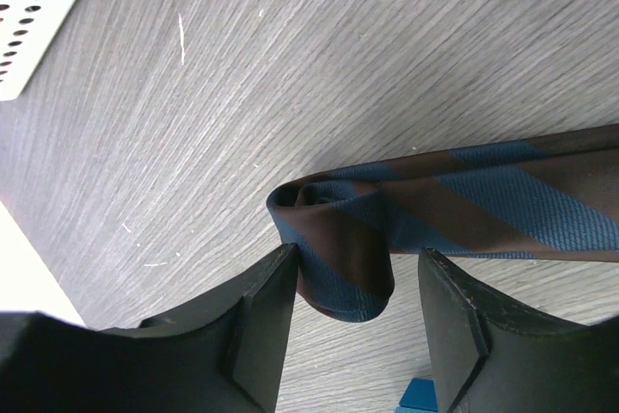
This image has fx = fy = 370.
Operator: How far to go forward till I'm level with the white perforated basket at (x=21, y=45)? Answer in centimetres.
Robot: I'd say 16.7 centimetres.
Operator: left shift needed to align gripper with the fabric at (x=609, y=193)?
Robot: no
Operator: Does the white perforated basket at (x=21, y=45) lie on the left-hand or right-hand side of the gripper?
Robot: I'm going with left.
